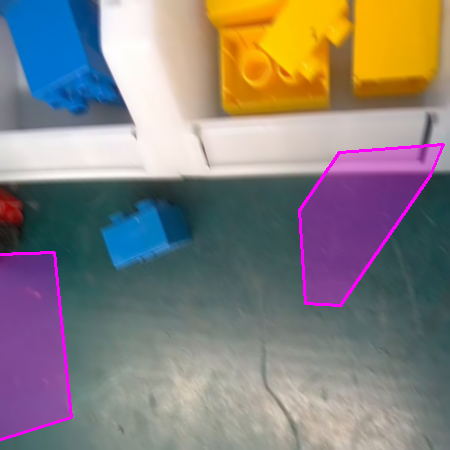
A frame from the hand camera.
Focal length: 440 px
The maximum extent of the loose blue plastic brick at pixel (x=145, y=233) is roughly 4.3 centimetres.
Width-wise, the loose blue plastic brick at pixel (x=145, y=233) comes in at 2.3 centimetres.
